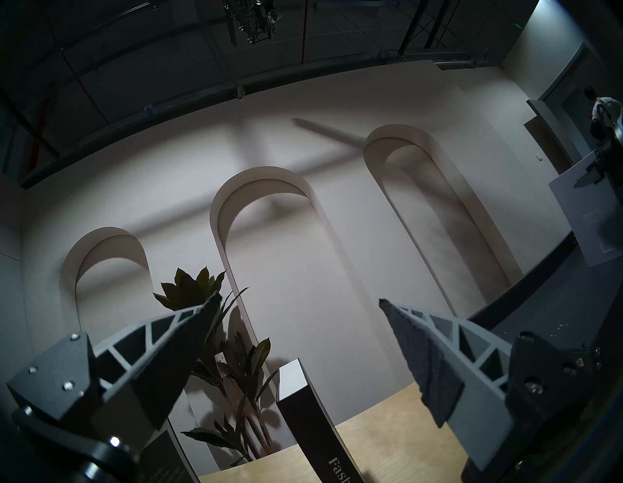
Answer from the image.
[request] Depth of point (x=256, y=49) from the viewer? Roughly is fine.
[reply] It's about 11 feet away.
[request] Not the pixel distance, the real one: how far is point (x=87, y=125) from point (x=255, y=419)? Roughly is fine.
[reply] Estimated: 15 feet.
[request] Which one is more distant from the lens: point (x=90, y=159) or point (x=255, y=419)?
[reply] That would be point (x=90, y=159).
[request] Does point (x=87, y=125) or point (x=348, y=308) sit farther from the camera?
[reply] Point (x=87, y=125) is further.
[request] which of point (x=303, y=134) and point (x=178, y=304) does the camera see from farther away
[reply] Point (x=303, y=134) is further away.
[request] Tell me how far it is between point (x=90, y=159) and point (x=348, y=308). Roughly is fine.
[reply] It's about 8 feet.
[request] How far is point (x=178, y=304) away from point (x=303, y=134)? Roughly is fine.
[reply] Close to 5 feet.
